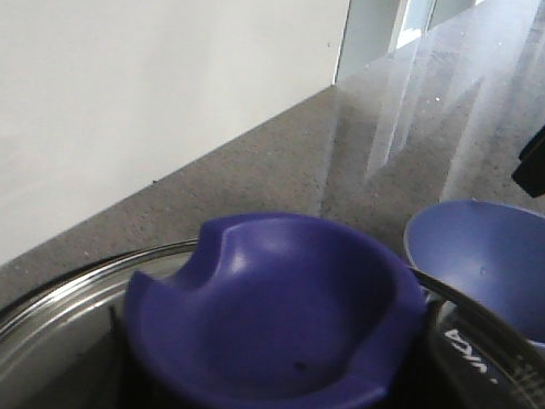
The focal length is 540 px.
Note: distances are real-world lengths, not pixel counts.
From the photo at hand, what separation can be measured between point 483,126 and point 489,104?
0.08 meters

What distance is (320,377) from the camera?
0.366 ft

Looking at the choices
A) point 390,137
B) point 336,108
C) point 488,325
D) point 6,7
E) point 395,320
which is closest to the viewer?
point 395,320

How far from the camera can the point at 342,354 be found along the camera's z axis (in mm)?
116

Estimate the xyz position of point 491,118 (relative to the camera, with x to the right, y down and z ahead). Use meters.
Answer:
(0.292, -0.115, 0.724)

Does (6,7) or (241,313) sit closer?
(241,313)

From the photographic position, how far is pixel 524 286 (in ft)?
1.38

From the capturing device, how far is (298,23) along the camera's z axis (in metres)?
0.63

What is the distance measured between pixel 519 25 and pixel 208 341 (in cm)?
119.6

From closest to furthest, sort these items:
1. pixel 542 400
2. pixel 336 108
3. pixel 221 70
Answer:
pixel 542 400, pixel 221 70, pixel 336 108

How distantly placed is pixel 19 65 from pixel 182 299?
294 mm

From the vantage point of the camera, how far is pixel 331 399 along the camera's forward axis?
9.6cm

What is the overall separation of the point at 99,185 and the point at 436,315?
391 mm

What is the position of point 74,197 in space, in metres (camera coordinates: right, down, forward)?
(-0.159, -0.005, 0.438)

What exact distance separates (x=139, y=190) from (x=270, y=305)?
1.310ft

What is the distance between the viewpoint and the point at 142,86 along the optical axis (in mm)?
453

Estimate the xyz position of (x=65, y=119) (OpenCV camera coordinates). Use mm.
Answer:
(-152, -62, 400)

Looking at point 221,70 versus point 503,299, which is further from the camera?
point 221,70

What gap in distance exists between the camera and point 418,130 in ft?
2.19

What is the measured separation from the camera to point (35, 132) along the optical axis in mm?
383

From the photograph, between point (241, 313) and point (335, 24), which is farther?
point (335, 24)

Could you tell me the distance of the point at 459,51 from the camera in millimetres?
939

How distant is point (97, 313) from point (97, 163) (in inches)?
14.25
